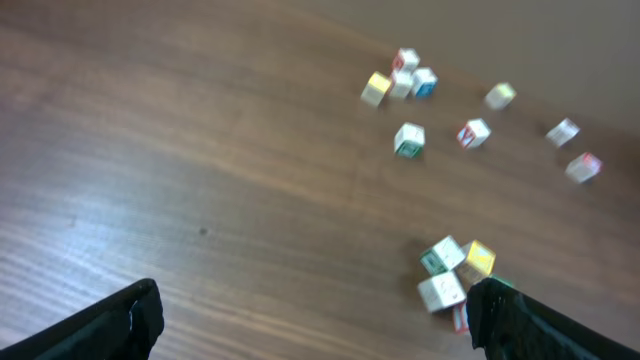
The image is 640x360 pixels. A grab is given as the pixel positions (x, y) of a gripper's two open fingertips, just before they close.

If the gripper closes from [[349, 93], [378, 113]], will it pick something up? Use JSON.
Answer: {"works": false, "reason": "misses"}

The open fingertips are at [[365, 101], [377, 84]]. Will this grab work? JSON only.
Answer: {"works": true}

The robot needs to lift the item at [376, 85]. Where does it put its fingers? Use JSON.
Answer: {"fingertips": [[359, 85], [388, 102]]}

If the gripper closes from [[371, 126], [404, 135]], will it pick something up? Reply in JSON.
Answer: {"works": false, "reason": "finger_hits_object"}

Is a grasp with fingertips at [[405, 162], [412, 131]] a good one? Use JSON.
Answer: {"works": true}

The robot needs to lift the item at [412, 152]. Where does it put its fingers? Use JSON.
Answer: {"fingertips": [[382, 137], [427, 150]]}

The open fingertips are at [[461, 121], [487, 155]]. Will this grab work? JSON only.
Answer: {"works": true}

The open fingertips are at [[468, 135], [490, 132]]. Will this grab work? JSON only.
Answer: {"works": false, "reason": "finger_hits_object"}

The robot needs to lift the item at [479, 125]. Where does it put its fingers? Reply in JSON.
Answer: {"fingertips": [[461, 123], [483, 153]]}

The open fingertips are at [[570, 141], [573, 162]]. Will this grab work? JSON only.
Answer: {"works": false, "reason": "finger_hits_object"}

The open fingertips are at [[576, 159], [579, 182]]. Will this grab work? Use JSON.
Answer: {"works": true}

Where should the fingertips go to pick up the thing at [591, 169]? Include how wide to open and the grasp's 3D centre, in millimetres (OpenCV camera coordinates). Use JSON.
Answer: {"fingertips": [[559, 155], [597, 187]], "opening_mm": 76, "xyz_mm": [432, -17, 540]}

